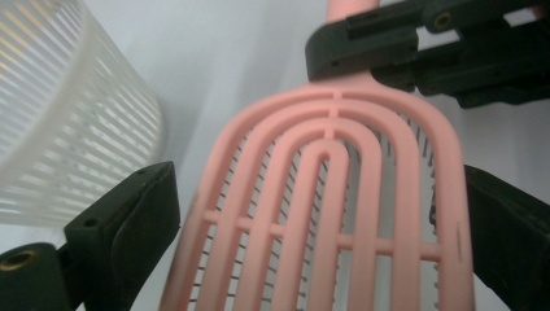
Q1. From where this photo was taken, how far away is point x=129, y=48 (cm)? Just the number.
A1. 26.1

Q2. Order point x=218, y=274 and point x=440, y=17 by distance to the camera: which is closest?
A2. point x=218, y=274

Q3. Answer this for the image: point x=95, y=44 closer to the camera than point x=244, y=77? Return a boolean.
A3. true

Q4. the depth at point x=232, y=182 (cm)? Just the number.
A4. 9.1

Q5. What's the distance from my viewpoint to point x=18, y=217 (cm)? Just the number.
A5. 14.6

